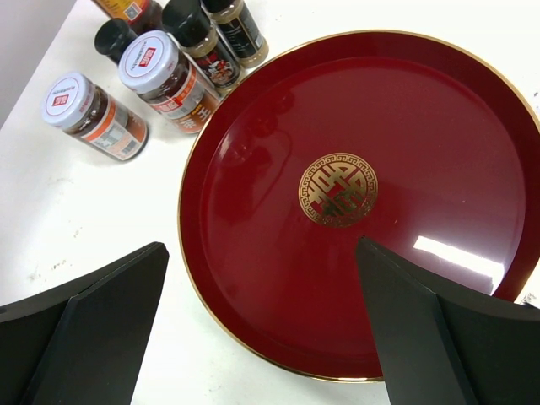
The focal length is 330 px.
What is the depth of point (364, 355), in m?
0.244
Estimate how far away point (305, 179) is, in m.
0.309
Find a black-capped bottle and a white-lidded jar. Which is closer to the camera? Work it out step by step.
Black-capped bottle: pixel (184, 20), depth ≈ 28.6 cm
White-lidded jar: pixel (78, 107), depth ≈ 32.2 cm
Compare the depths: 28.6 < 32.2
Closer to the camera: black-capped bottle
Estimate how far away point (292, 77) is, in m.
0.349
